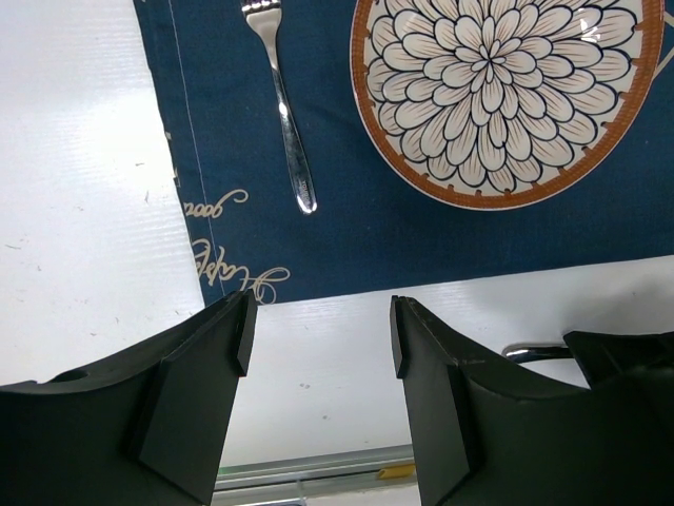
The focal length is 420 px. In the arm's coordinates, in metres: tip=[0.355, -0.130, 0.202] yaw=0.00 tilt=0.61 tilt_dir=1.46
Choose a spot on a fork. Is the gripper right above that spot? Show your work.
Fork: at (263, 21)
Where the gripper would land: (313, 213)
Gap right in the image ≈ -0.033 m
Gap up in the image ≈ 0.136 m
Image right, in the arm's axes = (cos(yaw), sin(yaw)) = (cos(0.00), sin(0.00)) = (1.000, 0.000)
Image up, in the arm's axes = (-sin(yaw), cos(yaw)) = (0.000, 1.000)
Move = gap right × image right + gap up × image up = -0.033 × (1.000, 0.000) + 0.136 × (0.000, 1.000) = (-0.033, 0.136) m
Goal = tip + move = (0.355, -0.130) + (-0.033, 0.136) = (0.322, 0.006) m
Distance to move = √((-0.033)² + 0.136²) = 0.140 m
Lined up (within 0.02 m)? 0.140 ≥ 0.02, so no
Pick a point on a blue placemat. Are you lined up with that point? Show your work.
Blue placemat: at (375, 236)
Where the gripper would land: (313, 213)
Gap right in the image ≈ 0.049 m
Gap up in the image ≈ -0.019 m
Image right, in the arm's axes = (cos(yaw), sin(yaw)) = (cos(0.00), sin(0.00)) = (1.000, 0.000)
Image up, in the arm's axes = (-sin(yaw), cos(yaw)) = (0.000, 1.000)
Move = gap right × image right + gap up × image up = 0.049 × (1.000, 0.000) + (-0.019) × (0.000, 1.000) = (0.049, -0.019) m
Goal = tip + move = (0.355, -0.130) + (0.049, -0.019) = (0.404, -0.149) m
Distance to move = √(0.049² + (-0.019)²) = 0.053 m
Lined up (within 0.02 m)? 0.053 ≥ 0.02, so no
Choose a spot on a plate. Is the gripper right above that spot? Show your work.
Plate: at (492, 100)
Where the gripper would land: (313, 213)
Gap right in the image ≈ 0.132 m
Gap up in the image ≈ 0.085 m
Image right, in the arm's axes = (cos(yaw), sin(yaw)) = (cos(0.00), sin(0.00)) = (1.000, 0.000)
Image up, in the arm's axes = (-sin(yaw), cos(yaw)) = (0.000, 1.000)
Move = gap right × image right + gap up × image up = 0.132 × (1.000, 0.000) + 0.085 × (0.000, 1.000) = (0.132, 0.085) m
Goal = tip + move = (0.355, -0.130) + (0.132, 0.085) = (0.487, -0.045) m
Distance to move = √(0.132² + 0.085²) = 0.157 m
Lined up (within 0.02 m)? 0.157 ≥ 0.02, so no
